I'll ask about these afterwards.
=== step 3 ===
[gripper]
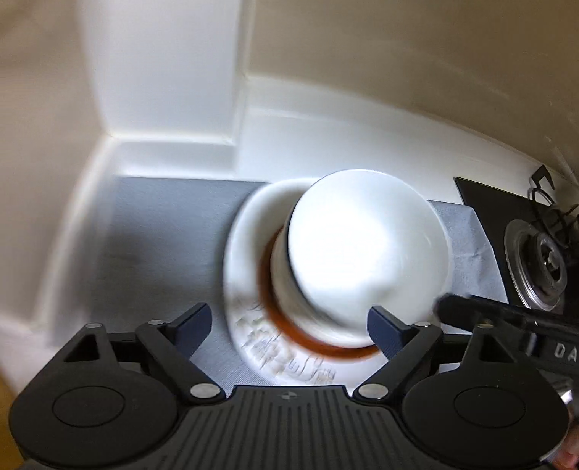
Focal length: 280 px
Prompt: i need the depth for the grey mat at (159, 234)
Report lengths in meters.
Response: It's 0.258 meters away.

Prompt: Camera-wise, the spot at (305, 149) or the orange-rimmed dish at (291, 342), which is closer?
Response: Should be the orange-rimmed dish at (291, 342).

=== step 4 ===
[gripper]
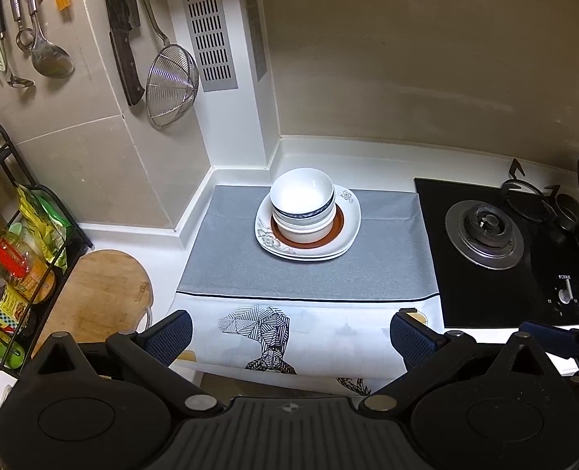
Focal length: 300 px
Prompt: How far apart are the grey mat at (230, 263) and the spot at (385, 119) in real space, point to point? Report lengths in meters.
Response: Roughly 0.509 meters in a straight line.

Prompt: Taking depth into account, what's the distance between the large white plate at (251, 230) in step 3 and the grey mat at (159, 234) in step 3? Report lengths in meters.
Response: Approximately 0.092 meters.

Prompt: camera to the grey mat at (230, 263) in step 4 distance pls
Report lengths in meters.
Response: I'd say 0.590 meters.

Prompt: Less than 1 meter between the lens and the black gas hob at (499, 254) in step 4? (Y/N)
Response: Y.

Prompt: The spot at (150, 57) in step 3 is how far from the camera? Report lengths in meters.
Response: The depth is 0.190 meters.

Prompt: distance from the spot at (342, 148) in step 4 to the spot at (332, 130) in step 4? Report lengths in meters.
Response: ~0.058 meters

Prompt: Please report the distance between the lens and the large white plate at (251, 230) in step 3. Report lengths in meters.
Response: Maybe 0.251 meters.

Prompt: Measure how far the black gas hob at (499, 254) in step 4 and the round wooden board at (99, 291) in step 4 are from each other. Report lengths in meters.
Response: Roughly 0.846 meters.

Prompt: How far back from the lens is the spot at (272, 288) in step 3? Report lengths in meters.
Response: Roughly 0.243 meters.

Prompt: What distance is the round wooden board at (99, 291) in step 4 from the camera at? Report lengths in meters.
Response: Around 0.559 meters.

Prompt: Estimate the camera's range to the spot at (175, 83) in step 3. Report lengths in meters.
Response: 0.219 meters from the camera.

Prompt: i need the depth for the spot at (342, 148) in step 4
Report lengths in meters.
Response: Close to 0.781 meters.

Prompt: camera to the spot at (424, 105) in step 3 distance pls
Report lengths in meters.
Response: 0.386 meters from the camera.

